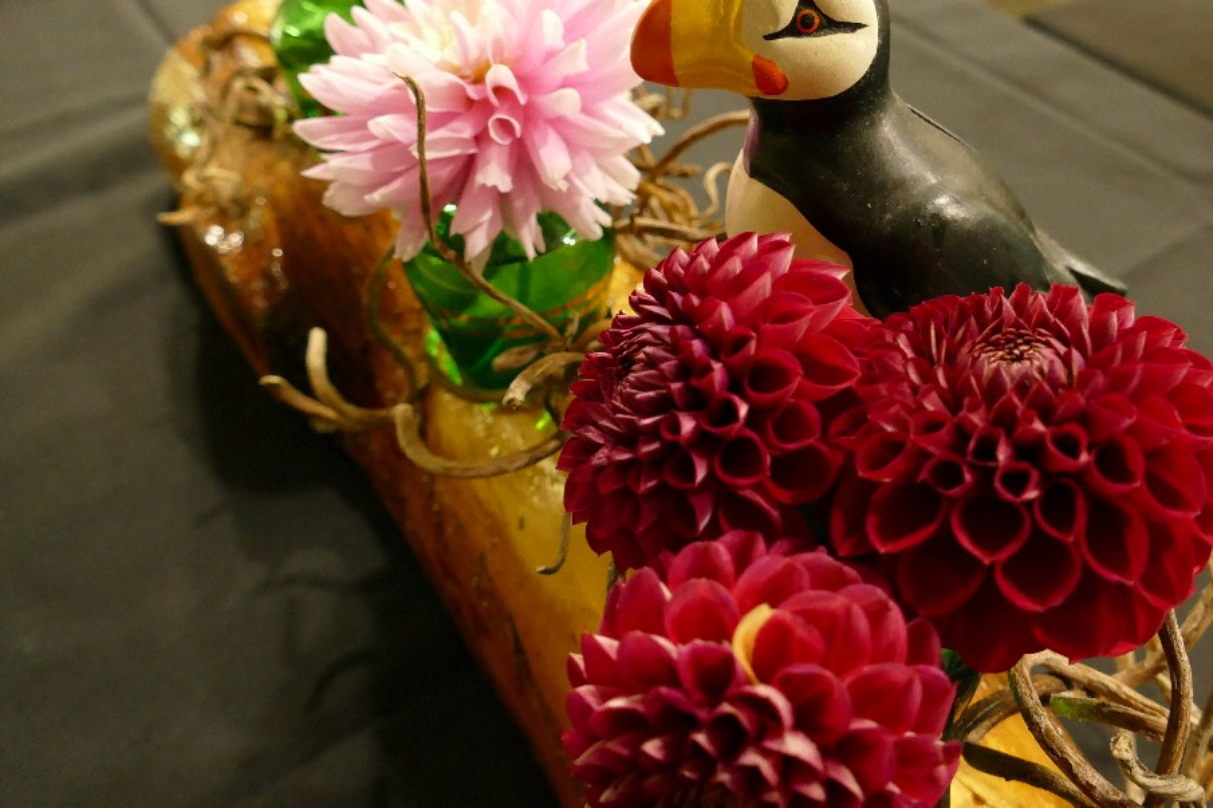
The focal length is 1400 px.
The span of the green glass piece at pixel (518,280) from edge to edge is 0.080 metres.
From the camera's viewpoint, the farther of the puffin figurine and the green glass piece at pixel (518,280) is the green glass piece.
